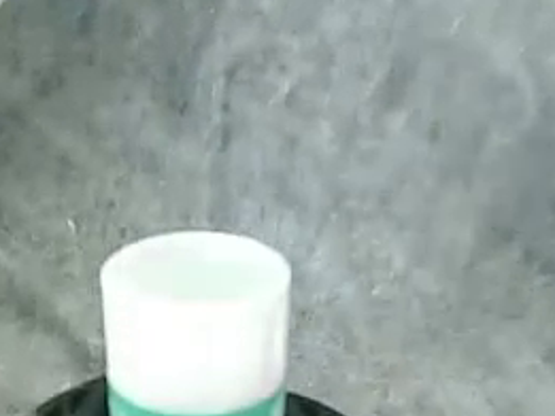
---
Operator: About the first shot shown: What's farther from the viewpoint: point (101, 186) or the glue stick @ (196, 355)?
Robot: point (101, 186)
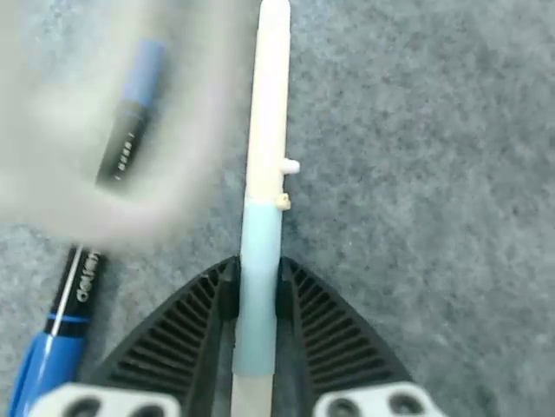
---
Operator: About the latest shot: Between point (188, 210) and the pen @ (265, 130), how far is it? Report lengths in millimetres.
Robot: around 41 millimeters
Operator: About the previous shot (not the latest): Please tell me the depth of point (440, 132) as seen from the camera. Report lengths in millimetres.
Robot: around 269 millimeters
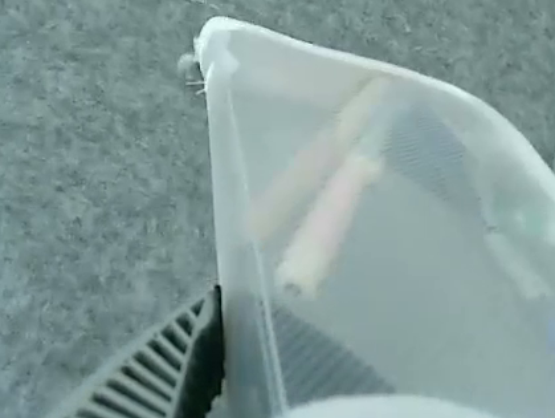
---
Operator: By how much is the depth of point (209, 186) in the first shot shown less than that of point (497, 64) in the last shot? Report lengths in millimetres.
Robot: 51 millimeters
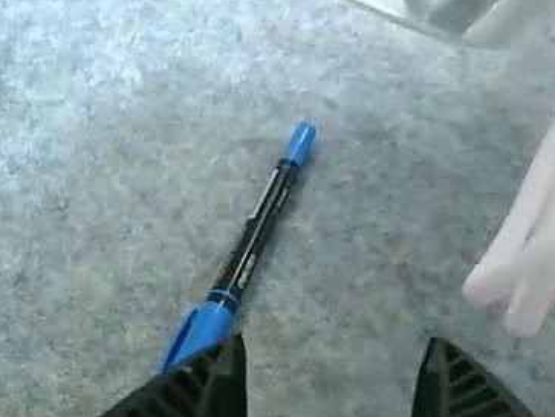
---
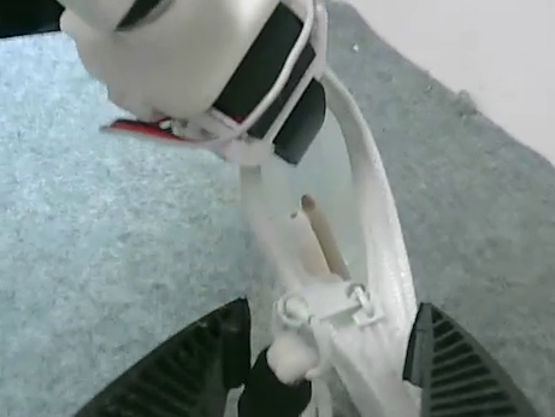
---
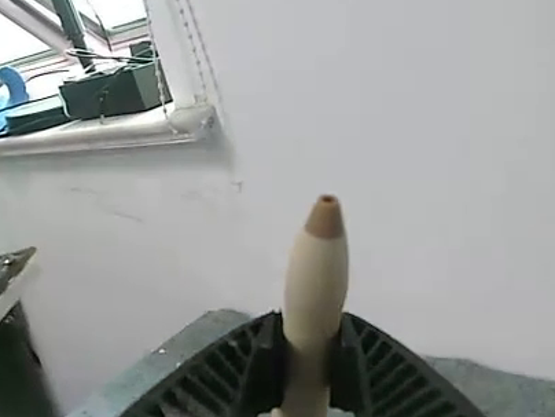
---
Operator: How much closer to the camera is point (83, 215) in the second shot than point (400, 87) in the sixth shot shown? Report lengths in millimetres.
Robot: 379 millimeters
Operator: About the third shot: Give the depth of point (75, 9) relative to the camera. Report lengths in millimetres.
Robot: around 271 millimeters
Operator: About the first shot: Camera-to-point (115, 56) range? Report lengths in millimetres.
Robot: around 259 millimeters
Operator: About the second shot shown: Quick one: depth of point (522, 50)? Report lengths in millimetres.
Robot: around 153 millimeters
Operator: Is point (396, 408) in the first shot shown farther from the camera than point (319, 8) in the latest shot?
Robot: no
